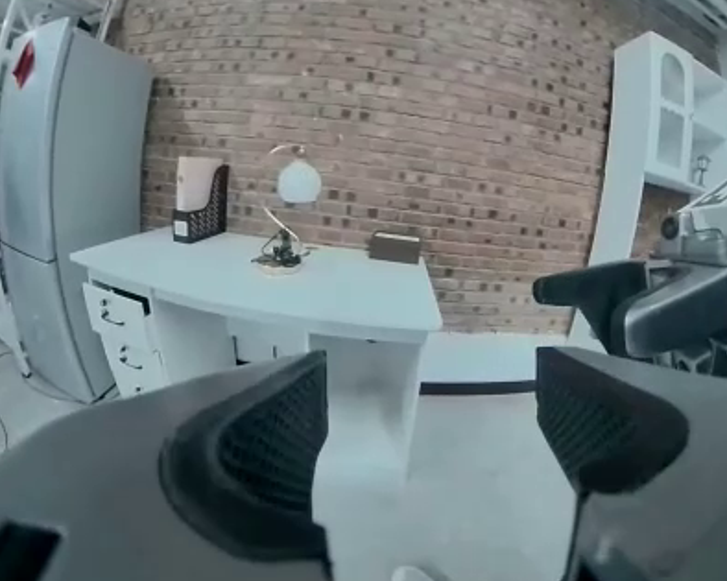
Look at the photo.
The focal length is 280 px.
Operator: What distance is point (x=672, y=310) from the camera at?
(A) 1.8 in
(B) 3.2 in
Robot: (B)
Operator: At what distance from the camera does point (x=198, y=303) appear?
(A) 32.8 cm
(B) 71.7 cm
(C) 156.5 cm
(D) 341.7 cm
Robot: (B)
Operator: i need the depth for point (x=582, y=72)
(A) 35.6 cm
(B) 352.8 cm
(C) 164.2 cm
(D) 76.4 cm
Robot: (D)
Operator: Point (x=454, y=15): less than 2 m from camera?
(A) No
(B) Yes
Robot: (B)
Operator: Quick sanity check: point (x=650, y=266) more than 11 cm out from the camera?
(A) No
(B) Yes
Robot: (B)
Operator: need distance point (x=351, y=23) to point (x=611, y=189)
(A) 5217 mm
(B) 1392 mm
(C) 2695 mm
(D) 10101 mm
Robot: (B)
